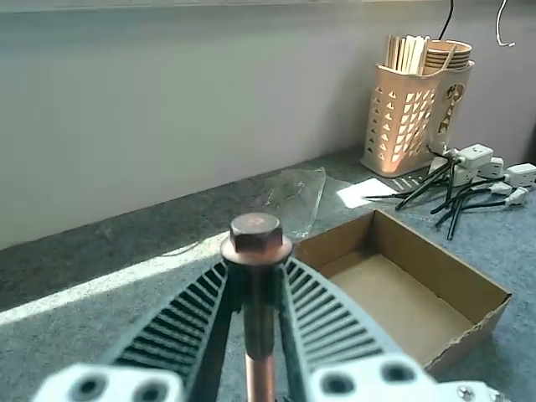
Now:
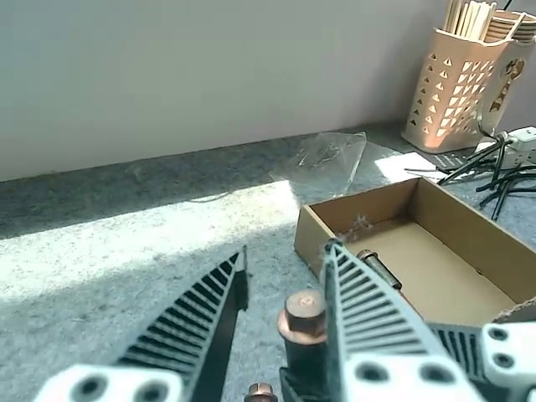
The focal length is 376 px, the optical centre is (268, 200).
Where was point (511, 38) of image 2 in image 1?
[446, 68]
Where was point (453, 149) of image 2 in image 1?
[409, 171]
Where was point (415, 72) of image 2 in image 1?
[366, 101]
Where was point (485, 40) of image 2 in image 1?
[423, 72]
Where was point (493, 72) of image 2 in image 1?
[435, 99]
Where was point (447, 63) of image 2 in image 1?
[392, 95]
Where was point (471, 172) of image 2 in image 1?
[427, 192]
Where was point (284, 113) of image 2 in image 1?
[246, 155]
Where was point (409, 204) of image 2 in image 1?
[368, 237]
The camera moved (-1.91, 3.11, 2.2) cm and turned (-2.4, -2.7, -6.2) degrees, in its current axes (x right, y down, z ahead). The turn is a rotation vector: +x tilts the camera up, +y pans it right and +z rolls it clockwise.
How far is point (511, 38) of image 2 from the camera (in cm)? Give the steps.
Same point in image 1: (446, 68)
Lens distortion: small
Corrected for the turn = (446, 68) rotated by (2.4, 2.7, 6.2) degrees = (486, 68)
Shift in y = 68 - 38 = 30 px
Pixels from centre = 68 - 200 = -132 px
Depth = (focal length × move down - pixels from centre × move ahead) / shift = (376 × 3.11 - (-132) × 2.2) / 30 = (1169.36 - (-290.4)) / 30 = 1459.76 / 30 = 48.7 cm
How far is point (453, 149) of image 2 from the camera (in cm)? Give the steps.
Same point in image 1: (409, 171)
Lens distortion: small
Corrected for the turn = (409, 171) rotated by (2.4, 2.7, 6.2) degrees = (433, 171)
Shift in y = 171 - 149 = 22 px
Pixels from centre = 171 - 200 = -29 px
Depth = (focal length × move down - pixels from centre × move ahead) / shift = (376 × 3.11 - (-29) × 2.2) / 22 = (1169.36 - (-63.8)) / 22 = 1233.16 / 22 = 56.1 cm
